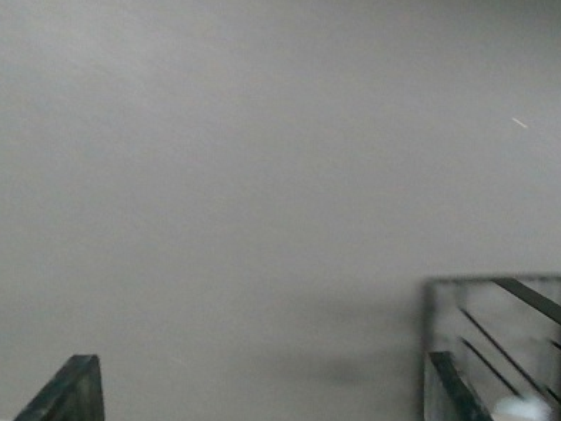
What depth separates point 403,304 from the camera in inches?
19.14

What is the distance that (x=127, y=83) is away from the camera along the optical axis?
456 mm

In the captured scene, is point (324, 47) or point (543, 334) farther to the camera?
point (543, 334)

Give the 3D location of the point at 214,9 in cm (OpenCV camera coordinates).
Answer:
(-5.4, -16.7, 45.2)

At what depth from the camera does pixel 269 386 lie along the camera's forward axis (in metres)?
0.489

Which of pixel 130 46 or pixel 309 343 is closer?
pixel 130 46

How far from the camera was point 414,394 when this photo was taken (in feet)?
1.626

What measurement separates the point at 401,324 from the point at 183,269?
0.642ft

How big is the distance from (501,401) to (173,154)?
1.194 ft

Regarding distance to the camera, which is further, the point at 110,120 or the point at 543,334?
the point at 543,334

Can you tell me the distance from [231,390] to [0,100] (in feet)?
1.018

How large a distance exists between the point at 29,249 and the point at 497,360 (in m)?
0.417

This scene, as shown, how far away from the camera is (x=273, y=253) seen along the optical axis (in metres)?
0.477

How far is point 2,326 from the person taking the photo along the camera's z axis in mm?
474

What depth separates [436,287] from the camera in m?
0.486

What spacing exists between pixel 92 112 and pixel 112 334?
0.188 m

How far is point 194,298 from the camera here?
0.478 meters

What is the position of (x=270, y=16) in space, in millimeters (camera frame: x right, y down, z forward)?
(-8, -163, 455)

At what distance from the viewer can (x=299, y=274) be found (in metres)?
0.480

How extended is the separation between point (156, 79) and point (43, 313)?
21.8 cm

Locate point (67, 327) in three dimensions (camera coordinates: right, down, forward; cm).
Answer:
(-17.9, 9.8, 47.6)
